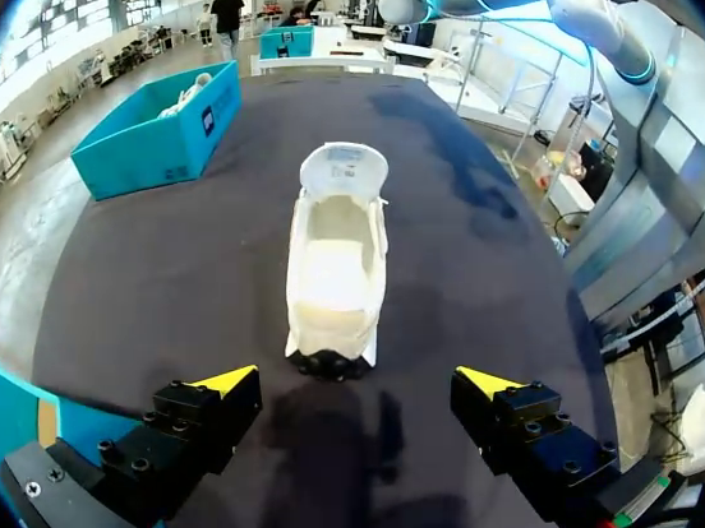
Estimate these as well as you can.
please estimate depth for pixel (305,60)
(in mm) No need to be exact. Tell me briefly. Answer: The depth of pixel (305,60) is 1137 mm.
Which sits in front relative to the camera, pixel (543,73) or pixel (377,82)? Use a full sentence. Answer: Comparing pixel (543,73) and pixel (377,82), the smaller distance from the camera belongs to pixel (377,82).
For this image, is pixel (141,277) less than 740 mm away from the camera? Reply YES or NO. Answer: YES
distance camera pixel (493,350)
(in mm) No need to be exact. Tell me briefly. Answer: Pixel (493,350) appears at a camera distance of 288 mm.
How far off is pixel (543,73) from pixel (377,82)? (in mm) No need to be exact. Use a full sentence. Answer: Measured in 3D, the distance from pixel (377,82) to pixel (543,73) is 2827 mm.
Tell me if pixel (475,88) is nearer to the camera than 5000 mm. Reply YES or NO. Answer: YES
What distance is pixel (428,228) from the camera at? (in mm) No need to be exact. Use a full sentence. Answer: The estimated depth of pixel (428,228) from the camera is 389 mm.
